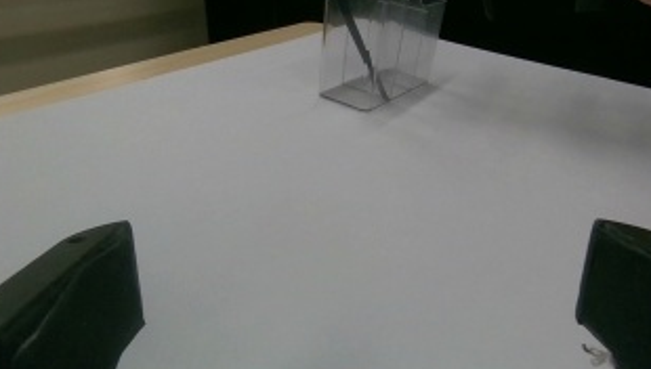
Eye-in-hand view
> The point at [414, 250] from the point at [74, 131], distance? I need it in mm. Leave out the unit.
272
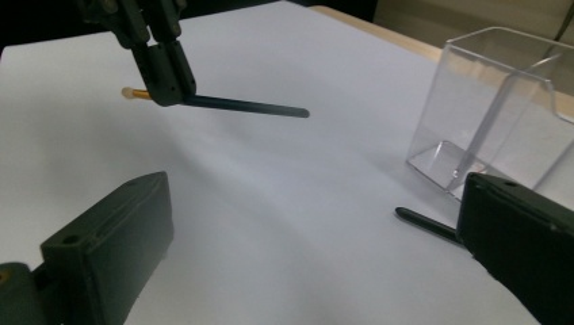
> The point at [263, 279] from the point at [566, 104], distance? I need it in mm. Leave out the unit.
219
